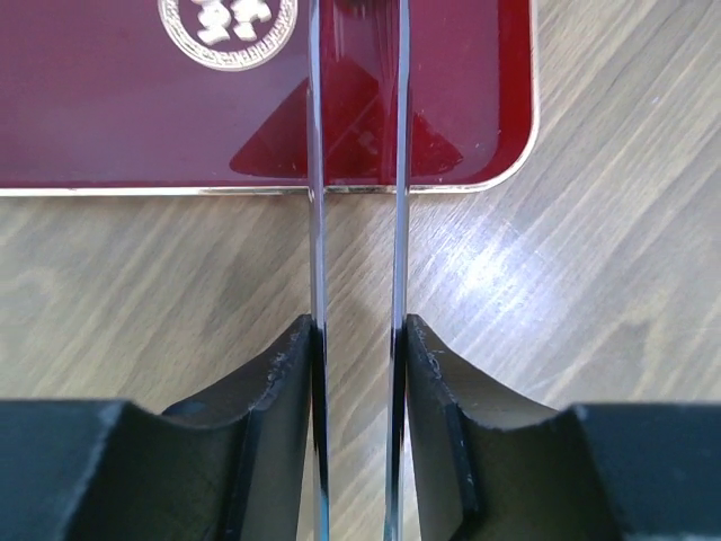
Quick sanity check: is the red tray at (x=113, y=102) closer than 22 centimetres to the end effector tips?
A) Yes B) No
A
